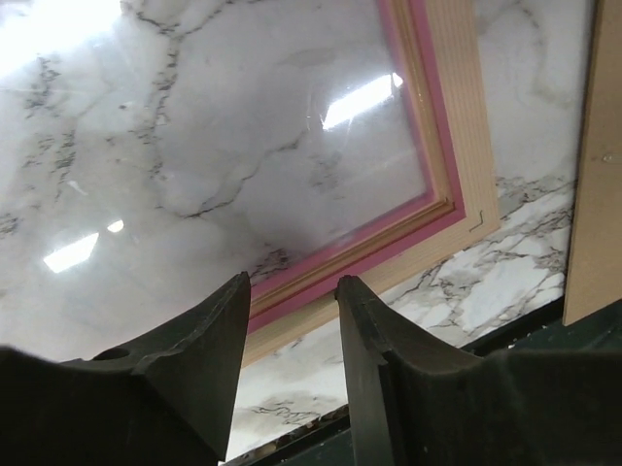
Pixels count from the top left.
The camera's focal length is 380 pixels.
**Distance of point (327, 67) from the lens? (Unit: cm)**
Looks like 13.0cm.

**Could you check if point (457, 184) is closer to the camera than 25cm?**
yep

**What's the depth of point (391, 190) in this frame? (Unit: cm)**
16.1cm from the camera.

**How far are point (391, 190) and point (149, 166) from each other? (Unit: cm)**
Estimated: 9.4cm.

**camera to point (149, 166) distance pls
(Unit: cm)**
Roughly 12.8cm from the viewpoint.

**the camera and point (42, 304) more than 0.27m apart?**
nope

